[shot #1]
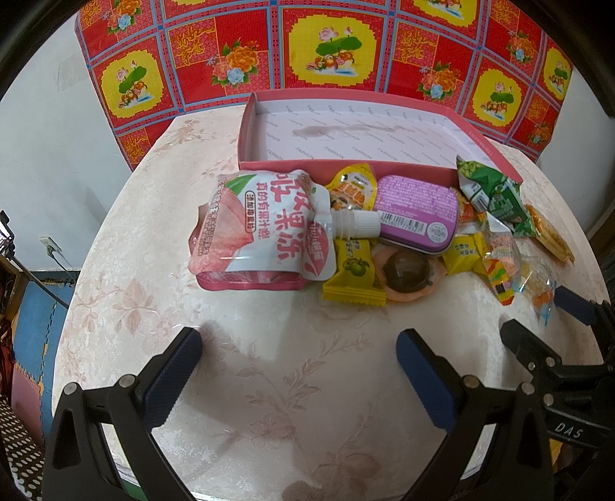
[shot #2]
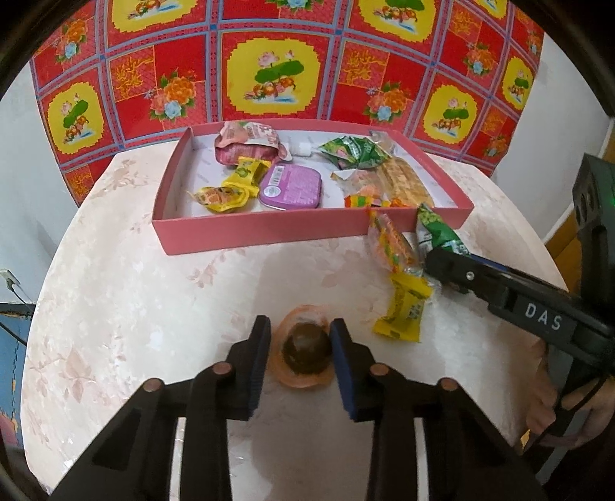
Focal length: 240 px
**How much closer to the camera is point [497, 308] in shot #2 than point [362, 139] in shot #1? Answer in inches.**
5.2 inches

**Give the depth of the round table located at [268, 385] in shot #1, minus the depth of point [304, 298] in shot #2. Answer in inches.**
-1.6 inches

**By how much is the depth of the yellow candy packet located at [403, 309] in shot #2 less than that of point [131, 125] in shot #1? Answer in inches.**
5.5 inches

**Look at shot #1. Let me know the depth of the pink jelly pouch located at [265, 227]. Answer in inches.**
around 4.5 inches

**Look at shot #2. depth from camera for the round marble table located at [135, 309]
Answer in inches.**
around 4.8 inches

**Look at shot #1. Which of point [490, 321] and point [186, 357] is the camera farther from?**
point [490, 321]

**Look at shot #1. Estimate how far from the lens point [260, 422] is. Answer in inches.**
around 3.6 inches

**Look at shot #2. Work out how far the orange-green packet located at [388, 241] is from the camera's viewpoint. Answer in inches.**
around 5.6 inches

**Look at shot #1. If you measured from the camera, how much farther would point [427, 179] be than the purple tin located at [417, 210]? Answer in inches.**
around 1.1 inches

